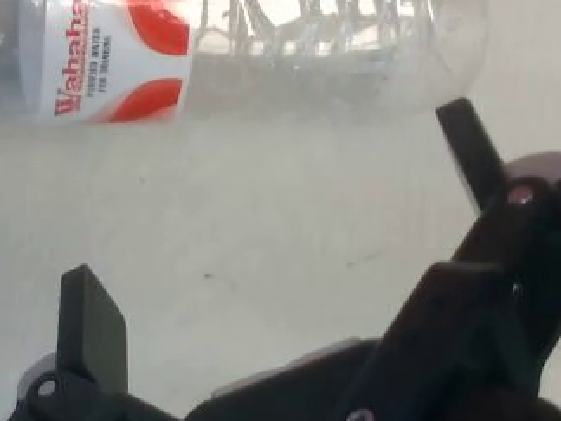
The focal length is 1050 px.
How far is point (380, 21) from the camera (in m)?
0.35
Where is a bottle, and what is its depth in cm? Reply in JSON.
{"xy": [51, 23], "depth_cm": 32.7}
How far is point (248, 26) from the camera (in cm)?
34.1
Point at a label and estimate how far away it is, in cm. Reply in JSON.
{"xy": [115, 49], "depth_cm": 33.4}
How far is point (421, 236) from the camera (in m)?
0.49
